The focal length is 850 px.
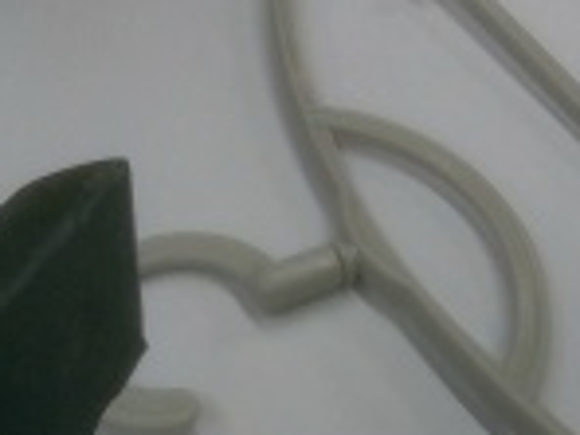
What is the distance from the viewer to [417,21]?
0.325 meters

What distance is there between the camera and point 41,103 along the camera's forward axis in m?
0.294

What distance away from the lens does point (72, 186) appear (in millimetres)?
91

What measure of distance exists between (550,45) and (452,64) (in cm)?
4.2

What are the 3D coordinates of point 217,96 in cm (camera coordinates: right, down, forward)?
(-2.4, -4.2, 29.6)

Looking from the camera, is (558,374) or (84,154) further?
(84,154)

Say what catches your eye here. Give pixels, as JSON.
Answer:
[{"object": "hanger", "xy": [409, 193]}]

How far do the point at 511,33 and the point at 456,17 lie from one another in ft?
0.088

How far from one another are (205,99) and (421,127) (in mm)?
74

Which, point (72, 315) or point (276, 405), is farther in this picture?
point (276, 405)

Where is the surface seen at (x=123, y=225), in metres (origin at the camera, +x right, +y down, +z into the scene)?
(-0.017, 0.001, 0.094)

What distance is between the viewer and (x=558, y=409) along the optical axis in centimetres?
21.6

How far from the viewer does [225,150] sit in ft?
0.914

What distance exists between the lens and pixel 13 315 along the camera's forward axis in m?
0.073

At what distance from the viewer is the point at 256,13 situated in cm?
32.8

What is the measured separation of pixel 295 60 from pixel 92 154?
0.077 m

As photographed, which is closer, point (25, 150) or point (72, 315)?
point (72, 315)

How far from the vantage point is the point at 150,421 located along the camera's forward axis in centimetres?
20.9
